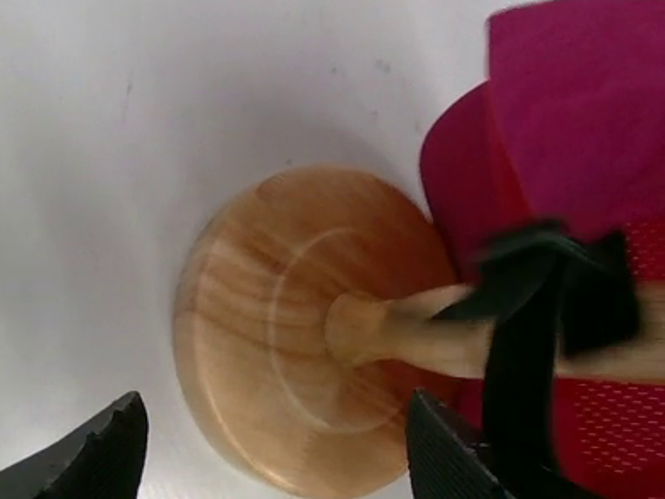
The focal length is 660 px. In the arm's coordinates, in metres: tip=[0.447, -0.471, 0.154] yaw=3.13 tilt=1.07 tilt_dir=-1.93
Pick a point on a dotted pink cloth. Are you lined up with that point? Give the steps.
Dotted pink cloth: pixel (620, 104)
Where the gripper would land if lowered straight down: (100, 395)
Error right in the image: about 0.058 m
Error up in the image: about 0.064 m
Image right, in the arm's axes = (cos(yaw), sin(yaw)) = (cos(3.13), sin(3.13)) = (-1.000, 0.012)
Image up, in the arm's axes = (-sin(yaw), cos(yaw)) = (-0.012, -1.000)
Move = error right * image right + error up * image up = 0.058 * (-1.000, 0.012) + 0.064 * (-0.012, -1.000) = (-0.059, -0.063) m
Goal = tip + move = (0.447, -0.471) + (-0.059, -0.063) = (0.388, -0.534) m
Distance to move = sqrt((-0.059)^2 + (-0.063)^2) = 0.086 m
Lined up (within 0.02 m)? 0.086 >= 0.02, so no
